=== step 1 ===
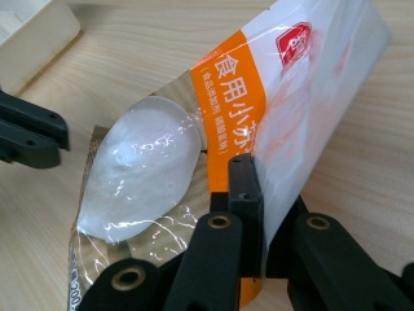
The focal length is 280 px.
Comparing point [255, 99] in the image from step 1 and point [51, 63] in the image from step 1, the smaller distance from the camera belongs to point [255, 99] in the image from step 1.
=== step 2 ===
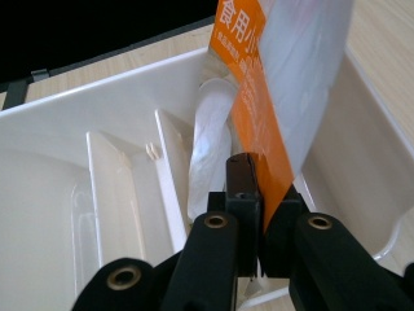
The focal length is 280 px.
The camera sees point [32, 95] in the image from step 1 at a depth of 352 mm.
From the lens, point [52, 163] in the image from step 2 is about 225 mm away.
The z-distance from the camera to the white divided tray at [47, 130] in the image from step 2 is 195 mm.
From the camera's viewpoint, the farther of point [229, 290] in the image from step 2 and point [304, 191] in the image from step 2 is point [304, 191] in the image from step 2.
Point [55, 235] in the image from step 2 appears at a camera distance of 219 mm.
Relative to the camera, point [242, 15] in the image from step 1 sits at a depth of 253 mm.
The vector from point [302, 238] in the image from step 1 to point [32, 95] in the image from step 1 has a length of 382 mm.
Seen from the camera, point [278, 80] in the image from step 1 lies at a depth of 119 mm.
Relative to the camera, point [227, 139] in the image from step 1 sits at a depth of 140 mm.
